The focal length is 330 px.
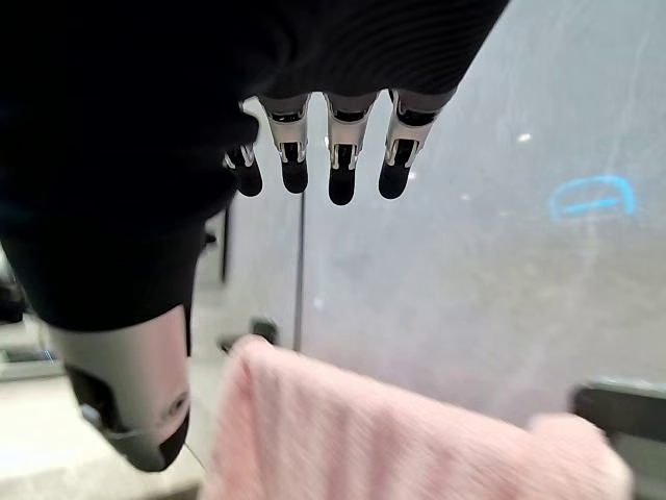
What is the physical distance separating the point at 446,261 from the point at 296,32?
0.882 ft

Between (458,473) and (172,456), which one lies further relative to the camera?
(458,473)

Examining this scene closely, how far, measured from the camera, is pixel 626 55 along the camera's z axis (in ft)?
0.720

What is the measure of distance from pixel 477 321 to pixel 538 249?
71 mm

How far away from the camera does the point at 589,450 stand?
0.528 ft

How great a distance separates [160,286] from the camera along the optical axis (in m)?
0.060

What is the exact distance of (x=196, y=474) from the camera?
428 mm

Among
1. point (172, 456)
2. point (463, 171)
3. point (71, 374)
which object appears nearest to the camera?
point (71, 374)

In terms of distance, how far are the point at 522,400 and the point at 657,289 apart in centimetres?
10.7

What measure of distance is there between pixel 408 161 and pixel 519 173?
16.7 cm

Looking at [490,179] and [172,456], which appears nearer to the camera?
[172,456]

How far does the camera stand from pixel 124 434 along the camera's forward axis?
72mm

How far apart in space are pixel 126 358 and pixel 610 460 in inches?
8.42

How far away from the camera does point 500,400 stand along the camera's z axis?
245 millimetres

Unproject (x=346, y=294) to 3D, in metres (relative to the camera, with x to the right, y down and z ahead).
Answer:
(0.035, 0.034, 0.390)

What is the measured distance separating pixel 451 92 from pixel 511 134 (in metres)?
0.215

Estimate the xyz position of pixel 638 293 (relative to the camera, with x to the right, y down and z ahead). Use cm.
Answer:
(19.4, 1.7, 19.7)

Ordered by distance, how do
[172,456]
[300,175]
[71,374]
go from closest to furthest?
[71,374]
[172,456]
[300,175]

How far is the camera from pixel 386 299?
0.343 meters

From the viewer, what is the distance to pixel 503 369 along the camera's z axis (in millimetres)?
248

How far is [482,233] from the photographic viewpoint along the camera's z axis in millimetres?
279

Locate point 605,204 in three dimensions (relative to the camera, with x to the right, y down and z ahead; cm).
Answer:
(19.2, -4.0, 21.8)
